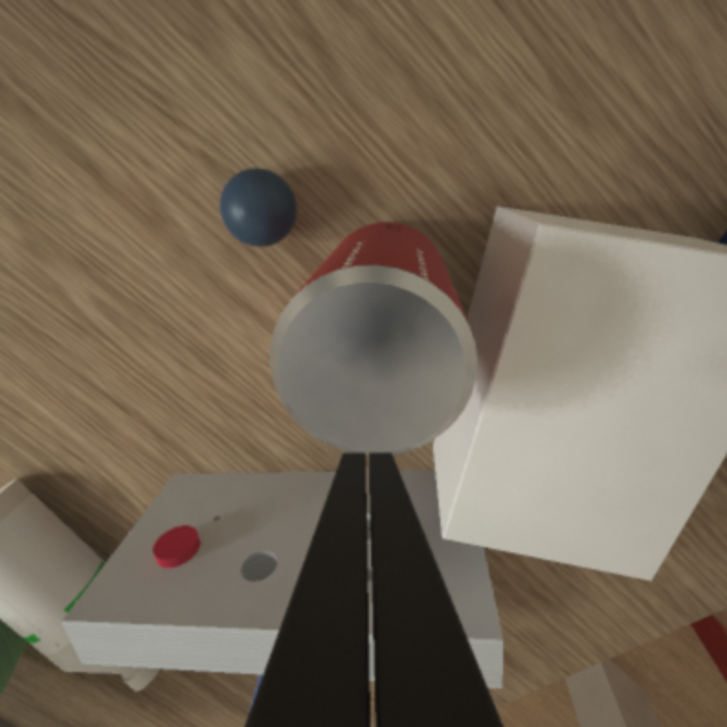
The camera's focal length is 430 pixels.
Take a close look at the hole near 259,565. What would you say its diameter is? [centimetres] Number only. 2.0
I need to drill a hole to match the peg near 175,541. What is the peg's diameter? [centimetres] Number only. 2.5
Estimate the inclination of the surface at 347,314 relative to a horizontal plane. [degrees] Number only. 0
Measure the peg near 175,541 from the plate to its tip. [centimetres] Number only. 0.7
